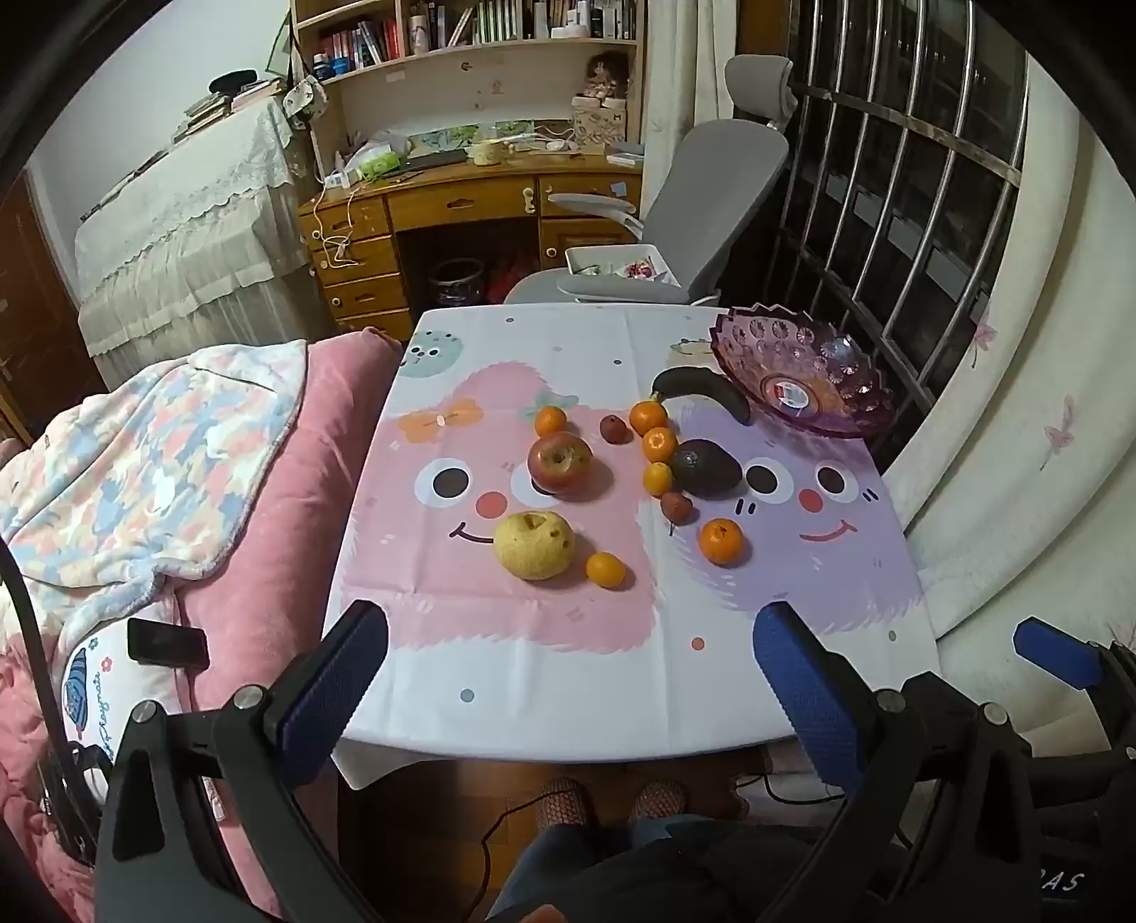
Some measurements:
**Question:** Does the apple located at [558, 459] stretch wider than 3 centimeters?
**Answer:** Yes

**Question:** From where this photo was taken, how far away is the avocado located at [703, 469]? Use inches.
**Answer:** 17.3 inches

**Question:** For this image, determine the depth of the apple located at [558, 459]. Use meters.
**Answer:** 0.445 meters

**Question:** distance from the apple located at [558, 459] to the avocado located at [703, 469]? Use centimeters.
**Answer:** 15.1 centimeters

